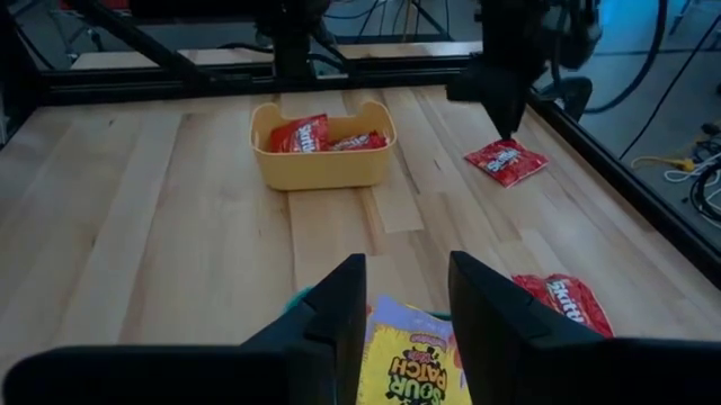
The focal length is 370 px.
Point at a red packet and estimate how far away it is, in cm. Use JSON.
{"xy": [299, 136], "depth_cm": 41.2}
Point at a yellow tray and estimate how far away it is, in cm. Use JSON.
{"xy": [354, 168], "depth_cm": 39.1}
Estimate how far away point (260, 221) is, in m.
0.374
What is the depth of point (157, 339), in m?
0.281
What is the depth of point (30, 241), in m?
0.341
